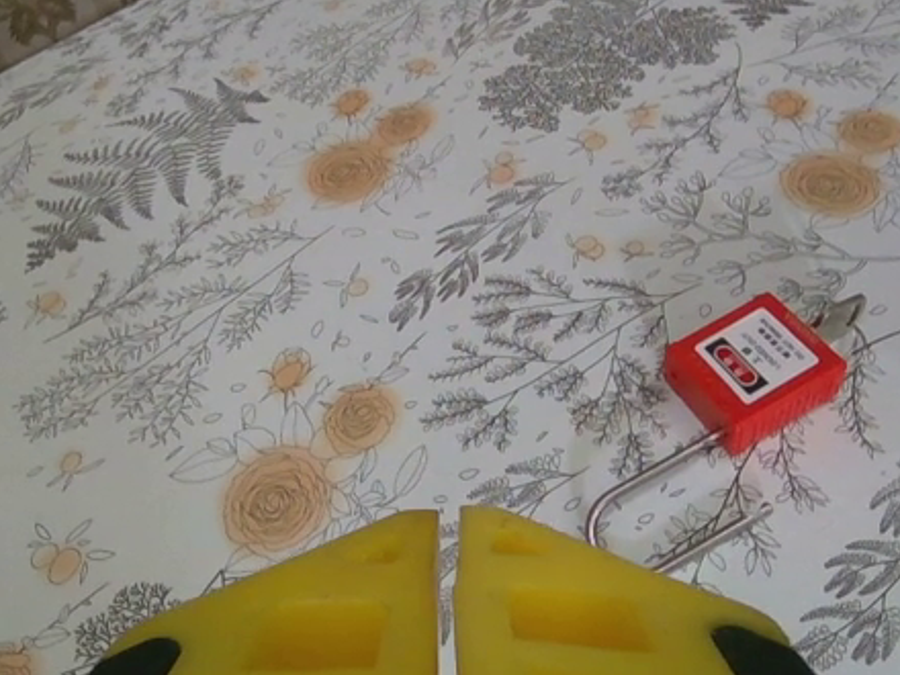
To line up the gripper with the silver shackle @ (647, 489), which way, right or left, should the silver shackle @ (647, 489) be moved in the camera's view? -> left
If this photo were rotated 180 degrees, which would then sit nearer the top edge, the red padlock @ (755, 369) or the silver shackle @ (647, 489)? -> the silver shackle
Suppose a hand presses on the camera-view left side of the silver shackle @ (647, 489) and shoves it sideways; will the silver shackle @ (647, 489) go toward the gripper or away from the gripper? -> away from the gripper
